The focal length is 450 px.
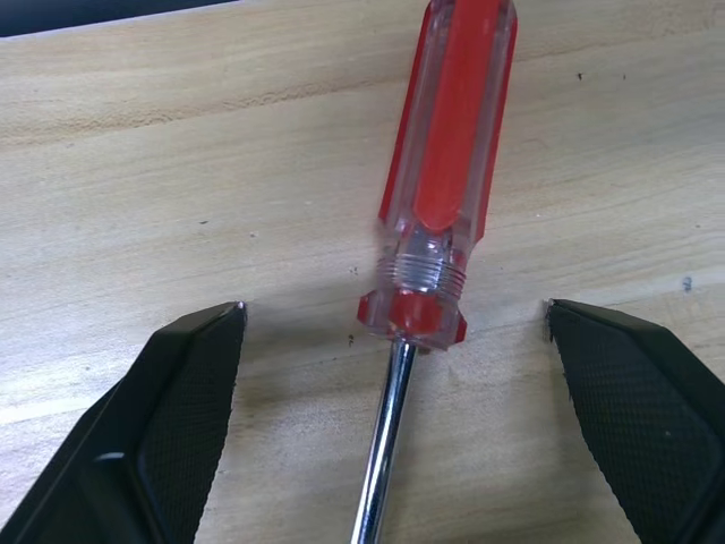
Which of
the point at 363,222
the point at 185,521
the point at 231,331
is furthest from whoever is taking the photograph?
the point at 363,222

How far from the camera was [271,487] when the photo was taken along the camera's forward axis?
9.8 cm

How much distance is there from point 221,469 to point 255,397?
0.056 ft

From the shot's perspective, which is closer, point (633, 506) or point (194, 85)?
point (633, 506)

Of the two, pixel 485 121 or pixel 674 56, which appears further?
pixel 674 56

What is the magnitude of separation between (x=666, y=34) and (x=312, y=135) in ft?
0.34

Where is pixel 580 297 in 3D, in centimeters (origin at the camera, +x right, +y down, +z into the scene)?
(5.3, 0.6, 10.8)

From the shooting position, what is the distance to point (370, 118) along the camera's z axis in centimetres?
11.6

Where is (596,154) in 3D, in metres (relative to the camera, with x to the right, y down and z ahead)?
(0.061, -0.031, 0.115)

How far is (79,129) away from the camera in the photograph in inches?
4.60

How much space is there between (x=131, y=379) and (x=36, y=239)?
0.07m

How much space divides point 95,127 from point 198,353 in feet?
0.26

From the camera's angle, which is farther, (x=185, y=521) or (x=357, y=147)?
(x=357, y=147)

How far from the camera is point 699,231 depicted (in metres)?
0.11

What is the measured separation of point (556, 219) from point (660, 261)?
2.8cm

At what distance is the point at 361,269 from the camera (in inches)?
4.26

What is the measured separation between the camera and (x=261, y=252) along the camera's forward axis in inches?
4.32

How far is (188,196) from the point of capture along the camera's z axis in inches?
4.44

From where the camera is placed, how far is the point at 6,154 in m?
0.12

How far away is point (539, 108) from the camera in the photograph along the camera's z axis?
11.7 centimetres

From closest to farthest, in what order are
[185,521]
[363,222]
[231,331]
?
[185,521], [231,331], [363,222]

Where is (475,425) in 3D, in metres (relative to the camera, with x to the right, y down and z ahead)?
(0.026, 0.035, 0.101)

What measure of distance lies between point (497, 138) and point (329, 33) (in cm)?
5.5
